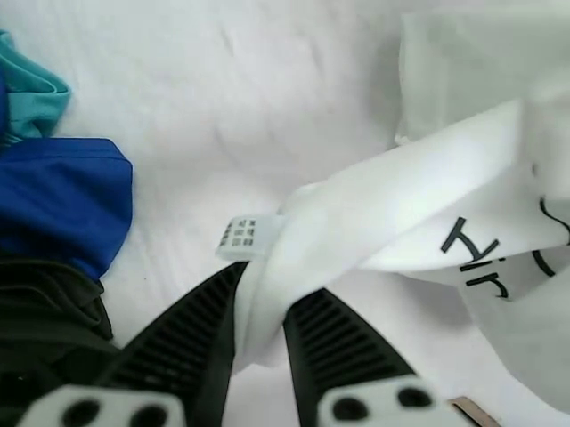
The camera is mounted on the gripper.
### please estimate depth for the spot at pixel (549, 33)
172mm

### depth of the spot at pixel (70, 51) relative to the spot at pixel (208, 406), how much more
105mm

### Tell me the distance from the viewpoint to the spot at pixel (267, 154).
197mm

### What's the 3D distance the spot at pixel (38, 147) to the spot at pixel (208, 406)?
151mm

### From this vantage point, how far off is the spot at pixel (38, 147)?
180mm

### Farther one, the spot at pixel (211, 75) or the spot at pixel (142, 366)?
The spot at pixel (211, 75)

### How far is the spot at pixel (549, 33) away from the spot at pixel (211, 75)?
149mm

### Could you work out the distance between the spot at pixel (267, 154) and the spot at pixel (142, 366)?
130mm

